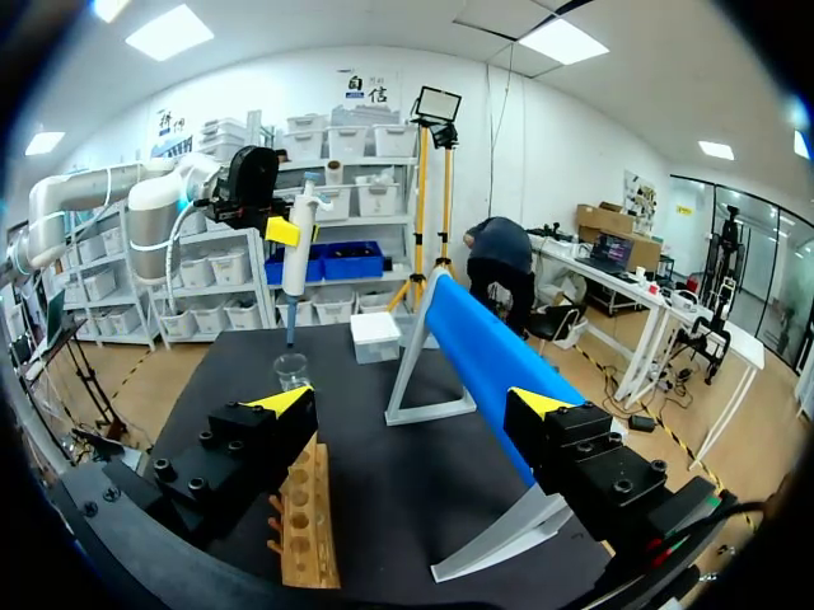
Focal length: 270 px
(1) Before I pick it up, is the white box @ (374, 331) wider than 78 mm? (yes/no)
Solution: Yes.
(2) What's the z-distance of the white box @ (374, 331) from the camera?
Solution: 61.0 cm.
